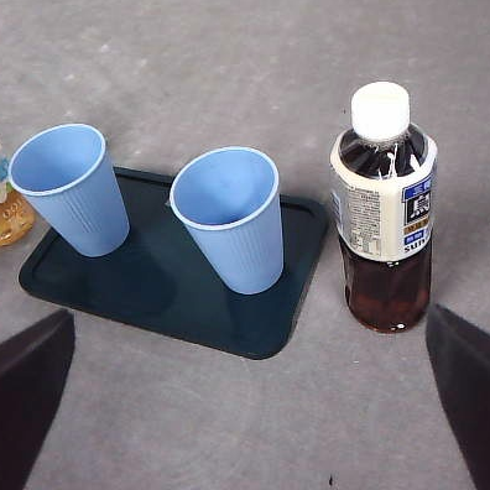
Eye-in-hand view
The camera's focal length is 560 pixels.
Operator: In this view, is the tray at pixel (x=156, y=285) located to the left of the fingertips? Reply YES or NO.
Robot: YES.
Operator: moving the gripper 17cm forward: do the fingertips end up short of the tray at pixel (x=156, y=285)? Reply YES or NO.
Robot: YES.
